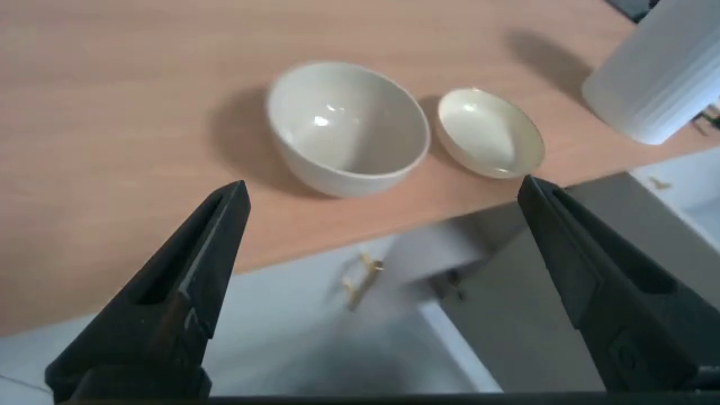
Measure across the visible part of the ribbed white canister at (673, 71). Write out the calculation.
Real span ≈ 13.4 cm
Endpoints: (632, 34), (709, 104)
Span in pixels = √((709 - 632)² + (104 - 34)²) = 104 px
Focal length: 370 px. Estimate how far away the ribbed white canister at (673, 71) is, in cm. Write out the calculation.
Distance from the camera = focal length · real span / span in pixels = 370 · 13.4 / 104 = 47.7 cm
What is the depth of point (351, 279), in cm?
46.9
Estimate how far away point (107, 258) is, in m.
0.25
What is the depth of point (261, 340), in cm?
55.2
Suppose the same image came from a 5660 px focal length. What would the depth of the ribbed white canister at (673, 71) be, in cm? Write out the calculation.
Distance from the camera = focal length · real span / span in pixels = 5660 · 13.4 / 104 = 729.3 cm
